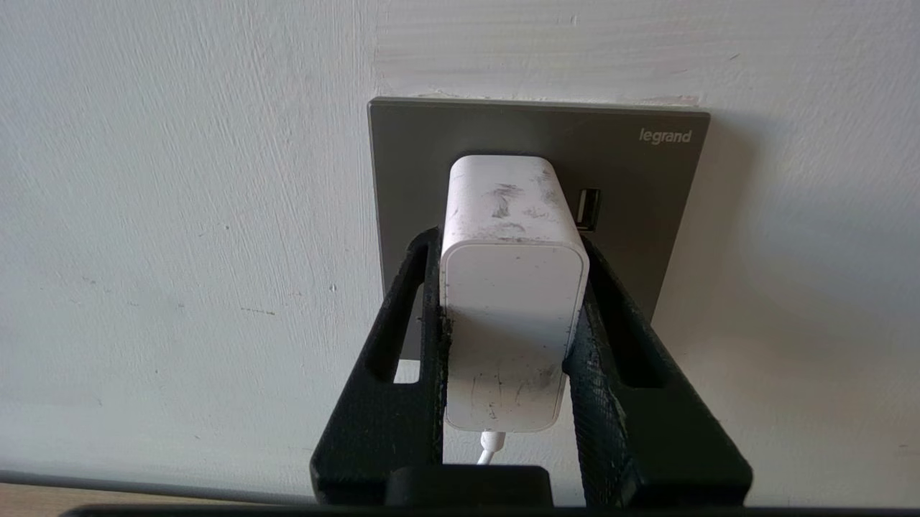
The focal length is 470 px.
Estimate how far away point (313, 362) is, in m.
0.187
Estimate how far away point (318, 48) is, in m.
0.129
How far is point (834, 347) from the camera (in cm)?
17.2
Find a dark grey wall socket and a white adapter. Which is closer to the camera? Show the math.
Dark grey wall socket: at (647, 200), depth ≈ 13.4 cm
White adapter: at (512, 288), depth ≈ 9.6 cm
Depths: 9.6 < 13.4
Closer: white adapter
